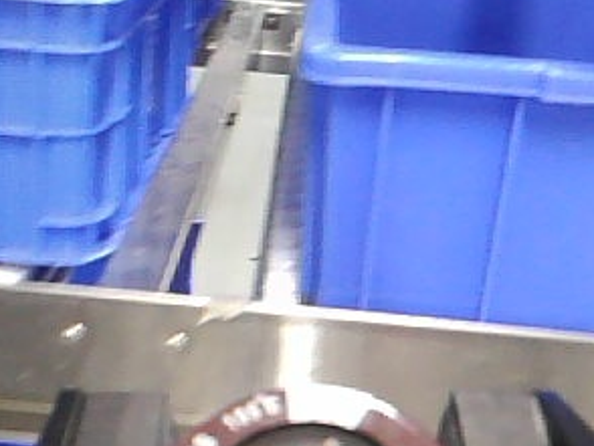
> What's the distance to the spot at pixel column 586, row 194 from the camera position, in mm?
That's 534 mm.
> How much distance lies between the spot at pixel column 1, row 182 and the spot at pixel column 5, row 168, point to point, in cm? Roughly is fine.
It comes to 1 cm.
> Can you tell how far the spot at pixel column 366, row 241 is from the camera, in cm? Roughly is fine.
About 56 cm.
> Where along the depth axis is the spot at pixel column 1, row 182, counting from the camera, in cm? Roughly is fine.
Approximately 59 cm.
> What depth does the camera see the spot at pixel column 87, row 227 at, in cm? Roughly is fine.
About 61 cm from the camera.
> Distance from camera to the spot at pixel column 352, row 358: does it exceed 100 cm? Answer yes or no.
No.
